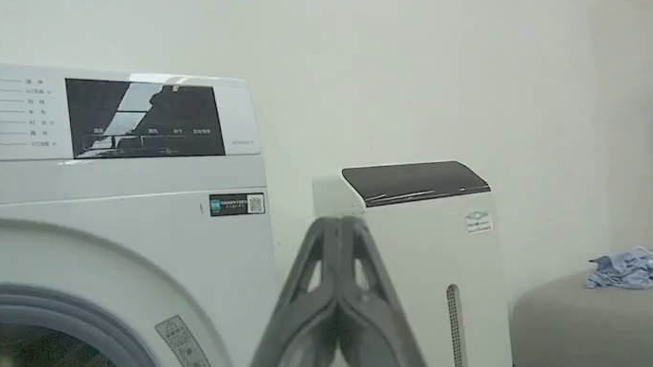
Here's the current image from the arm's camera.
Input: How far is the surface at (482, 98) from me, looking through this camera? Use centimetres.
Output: Approx. 139.0 centimetres
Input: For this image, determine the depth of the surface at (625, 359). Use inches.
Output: Approx. 44.1 inches
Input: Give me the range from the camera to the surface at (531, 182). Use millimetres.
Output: Approx. 1472 millimetres
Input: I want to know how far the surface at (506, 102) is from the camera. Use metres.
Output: Approx. 1.438 metres
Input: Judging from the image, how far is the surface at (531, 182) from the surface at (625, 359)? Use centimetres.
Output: Approx. 58.4 centimetres
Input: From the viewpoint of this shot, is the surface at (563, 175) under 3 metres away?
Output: Yes
